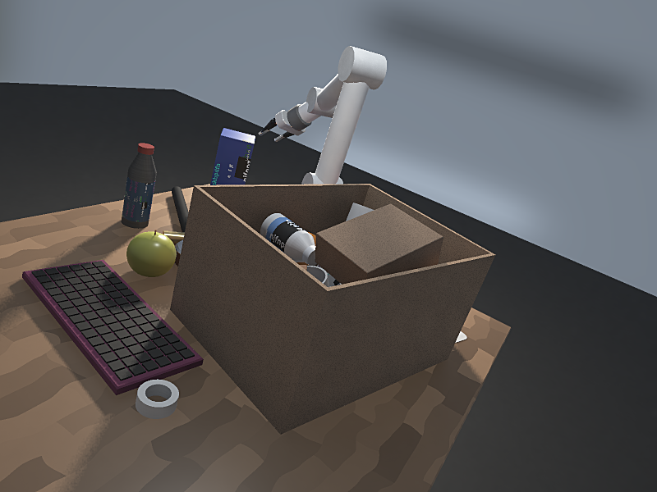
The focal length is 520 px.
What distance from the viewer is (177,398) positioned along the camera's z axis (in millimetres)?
658

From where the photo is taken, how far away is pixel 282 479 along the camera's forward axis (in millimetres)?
614

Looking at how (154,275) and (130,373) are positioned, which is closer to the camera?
(130,373)

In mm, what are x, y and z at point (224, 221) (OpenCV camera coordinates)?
(-143, -33, 721)

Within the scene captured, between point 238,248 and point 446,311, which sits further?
point 446,311

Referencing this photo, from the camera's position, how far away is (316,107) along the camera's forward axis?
1.41 meters

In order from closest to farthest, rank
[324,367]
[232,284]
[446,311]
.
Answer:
[324,367] → [232,284] → [446,311]

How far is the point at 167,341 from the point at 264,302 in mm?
184

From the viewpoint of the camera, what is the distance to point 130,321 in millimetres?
770

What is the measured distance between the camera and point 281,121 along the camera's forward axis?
1473 mm

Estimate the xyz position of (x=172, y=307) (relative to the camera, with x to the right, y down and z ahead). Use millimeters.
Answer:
(-254, 99, 848)

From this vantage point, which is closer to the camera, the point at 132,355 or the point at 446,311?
the point at 132,355

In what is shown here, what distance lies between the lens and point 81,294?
0.80 metres

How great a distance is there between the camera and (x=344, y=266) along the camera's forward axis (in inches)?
29.37

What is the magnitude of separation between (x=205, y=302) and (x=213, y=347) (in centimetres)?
6.6

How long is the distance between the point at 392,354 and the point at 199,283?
0.31 metres

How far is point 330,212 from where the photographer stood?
100.2 centimetres

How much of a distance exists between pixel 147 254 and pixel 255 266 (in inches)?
11.45

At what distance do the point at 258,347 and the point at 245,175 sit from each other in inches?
23.63

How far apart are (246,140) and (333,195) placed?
0.31m

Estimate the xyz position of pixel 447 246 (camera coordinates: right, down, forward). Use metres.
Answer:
(0.213, 0.001, 0.929)

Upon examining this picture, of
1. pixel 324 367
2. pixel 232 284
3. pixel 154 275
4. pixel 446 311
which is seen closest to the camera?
pixel 324 367

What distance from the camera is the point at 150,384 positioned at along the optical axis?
2.180 ft
